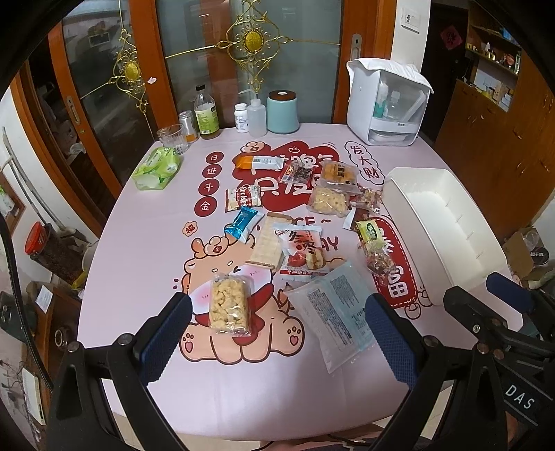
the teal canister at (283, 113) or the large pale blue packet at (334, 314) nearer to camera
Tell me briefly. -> The large pale blue packet is the nearer one.
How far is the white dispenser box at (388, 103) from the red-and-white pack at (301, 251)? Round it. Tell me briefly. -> My estimate is 57 centimetres.
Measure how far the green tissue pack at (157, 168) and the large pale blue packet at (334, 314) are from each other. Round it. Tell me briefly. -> Estimated: 57 centimetres.
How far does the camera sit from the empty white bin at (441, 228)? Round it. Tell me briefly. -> It's roughly 43 centimetres from the lens.
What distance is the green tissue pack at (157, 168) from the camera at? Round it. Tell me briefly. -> 51 centimetres, roughly.
